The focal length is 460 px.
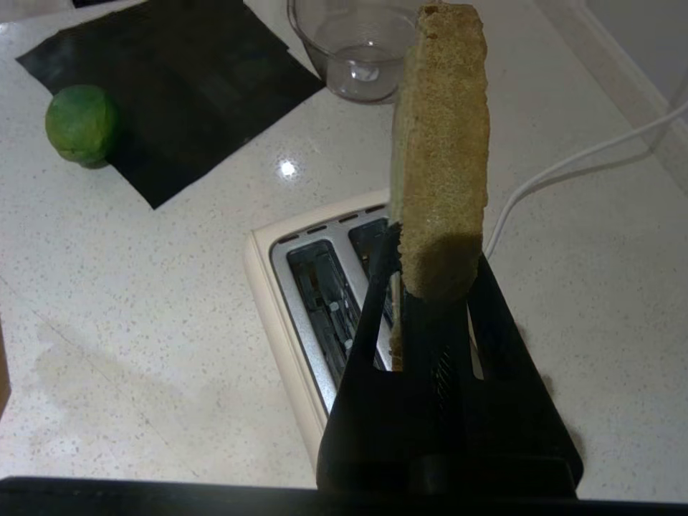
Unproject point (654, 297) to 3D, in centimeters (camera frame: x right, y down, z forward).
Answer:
(32.4, 4.1, 45.3)

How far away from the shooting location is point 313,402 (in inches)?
10.07

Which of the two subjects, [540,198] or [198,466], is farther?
[540,198]

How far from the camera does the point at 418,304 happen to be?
3.61 inches

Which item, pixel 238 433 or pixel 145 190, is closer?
pixel 238 433

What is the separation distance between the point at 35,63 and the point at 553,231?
63.1cm

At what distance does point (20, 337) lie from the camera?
439 millimetres

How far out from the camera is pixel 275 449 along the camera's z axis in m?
0.400

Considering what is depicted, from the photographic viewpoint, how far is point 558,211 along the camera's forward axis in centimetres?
49.6

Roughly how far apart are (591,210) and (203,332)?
1.408 feet

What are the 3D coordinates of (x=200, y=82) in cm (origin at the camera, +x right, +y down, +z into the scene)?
(-16.8, -20.8, 56.1)

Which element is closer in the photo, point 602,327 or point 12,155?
point 602,327

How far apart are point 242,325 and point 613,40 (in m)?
0.554

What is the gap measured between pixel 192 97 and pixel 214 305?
0.844ft

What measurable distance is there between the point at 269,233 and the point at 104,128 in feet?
0.946

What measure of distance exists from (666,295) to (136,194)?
563 mm

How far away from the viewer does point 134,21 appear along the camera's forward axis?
0.605 meters

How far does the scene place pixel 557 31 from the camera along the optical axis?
610mm

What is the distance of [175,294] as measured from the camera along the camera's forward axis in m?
0.457

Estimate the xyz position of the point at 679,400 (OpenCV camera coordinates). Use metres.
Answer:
(0.318, 0.135, 0.410)

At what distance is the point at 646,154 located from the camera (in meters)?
0.530
